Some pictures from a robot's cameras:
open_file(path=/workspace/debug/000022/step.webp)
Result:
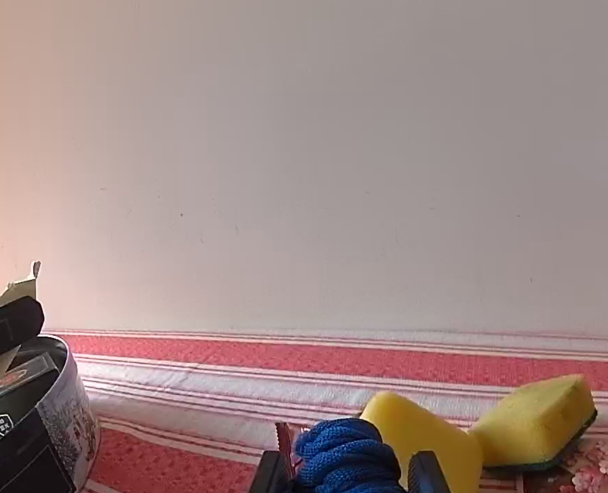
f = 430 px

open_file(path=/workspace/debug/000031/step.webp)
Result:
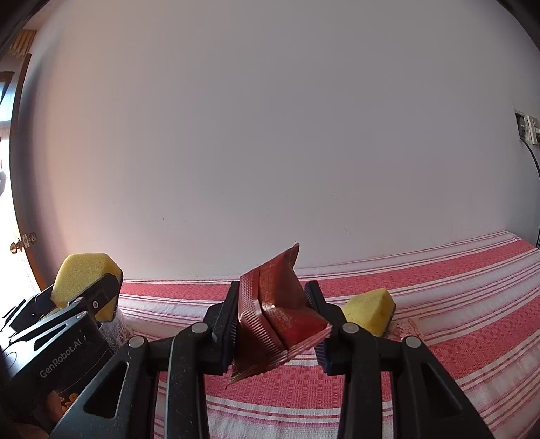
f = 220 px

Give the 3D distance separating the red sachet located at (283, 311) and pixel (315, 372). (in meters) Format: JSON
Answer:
{"estimate_m": 0.133}
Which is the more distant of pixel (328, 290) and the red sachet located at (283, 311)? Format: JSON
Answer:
{"estimate": "pixel (328, 290)"}
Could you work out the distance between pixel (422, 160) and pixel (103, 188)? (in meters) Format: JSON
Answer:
{"estimate_m": 0.637}
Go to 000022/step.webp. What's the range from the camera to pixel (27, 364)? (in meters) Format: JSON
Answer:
{"estimate_m": 0.296}
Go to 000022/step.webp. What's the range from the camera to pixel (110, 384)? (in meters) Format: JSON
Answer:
{"estimate_m": 0.368}
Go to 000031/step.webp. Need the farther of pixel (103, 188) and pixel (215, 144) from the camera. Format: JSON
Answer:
{"estimate": "pixel (103, 188)"}
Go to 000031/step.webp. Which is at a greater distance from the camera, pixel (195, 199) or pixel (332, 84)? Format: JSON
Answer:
{"estimate": "pixel (195, 199)"}
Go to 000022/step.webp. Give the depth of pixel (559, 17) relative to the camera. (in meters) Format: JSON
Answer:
{"estimate_m": 0.272}
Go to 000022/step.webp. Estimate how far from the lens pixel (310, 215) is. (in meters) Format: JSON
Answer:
{"estimate_m": 0.392}
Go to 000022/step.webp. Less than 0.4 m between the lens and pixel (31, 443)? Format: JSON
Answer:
{"estimate": true}
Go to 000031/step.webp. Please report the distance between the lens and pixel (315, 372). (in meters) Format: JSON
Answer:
{"estimate_m": 0.156}
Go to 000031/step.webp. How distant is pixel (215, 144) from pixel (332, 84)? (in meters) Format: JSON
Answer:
{"estimate_m": 0.206}
